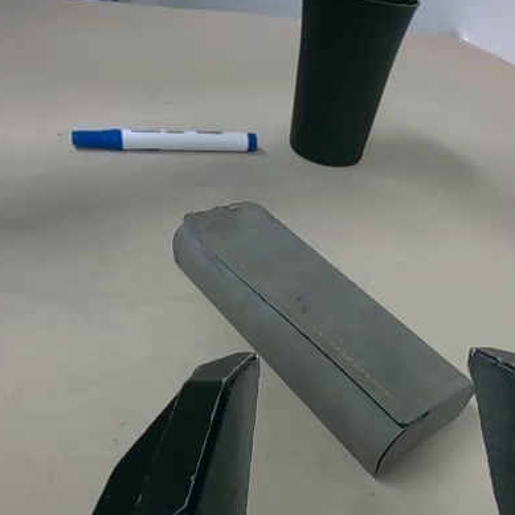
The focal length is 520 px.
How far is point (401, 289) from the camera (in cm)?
29.8
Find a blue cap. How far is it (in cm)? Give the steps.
Position in the image: (109, 140)
Endpoints: (72, 139), (122, 139)
Size in pixels = 122 - 72 = 50 px
Real size ≈ 3.2 cm
Distance = focal length * real size / size in pixels = 520 * 3.2 / 50 = 33.3 cm
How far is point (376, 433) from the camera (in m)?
0.191
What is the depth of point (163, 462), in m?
0.067
